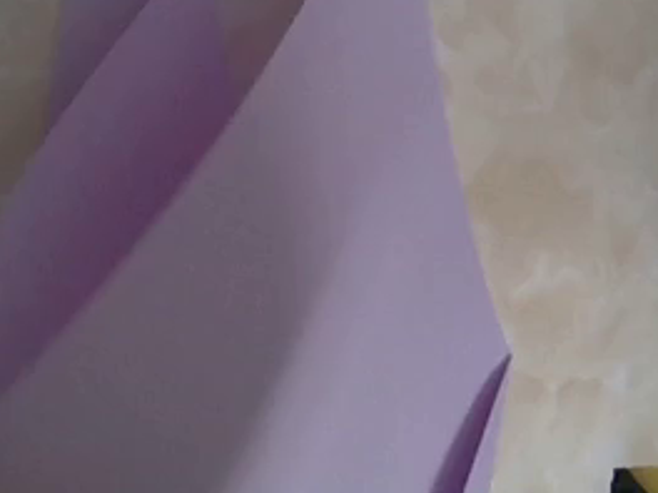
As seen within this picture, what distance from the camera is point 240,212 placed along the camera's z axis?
0.424 feet

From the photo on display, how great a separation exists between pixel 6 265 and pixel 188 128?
3.0cm

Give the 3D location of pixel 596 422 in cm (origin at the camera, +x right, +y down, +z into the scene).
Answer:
(6.0, 3.9, 22.2)

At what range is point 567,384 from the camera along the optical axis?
21.0 centimetres

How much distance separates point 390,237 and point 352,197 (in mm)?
12

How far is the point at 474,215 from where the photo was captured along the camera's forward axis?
176 mm

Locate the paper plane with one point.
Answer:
(255, 397)

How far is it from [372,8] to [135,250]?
5.4 cm

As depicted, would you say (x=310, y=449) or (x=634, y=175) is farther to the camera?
(x=634, y=175)

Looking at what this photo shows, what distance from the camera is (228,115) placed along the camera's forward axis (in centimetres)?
13.2

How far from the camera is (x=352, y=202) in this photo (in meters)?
0.147

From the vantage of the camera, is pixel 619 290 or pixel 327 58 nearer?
pixel 327 58

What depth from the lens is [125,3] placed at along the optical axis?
11.8 cm

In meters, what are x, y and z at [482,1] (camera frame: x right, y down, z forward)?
(0.027, -0.043, 0.168)

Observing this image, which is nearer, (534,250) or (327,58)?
(327,58)

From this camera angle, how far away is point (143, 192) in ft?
0.412

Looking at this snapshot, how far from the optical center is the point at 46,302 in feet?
0.389
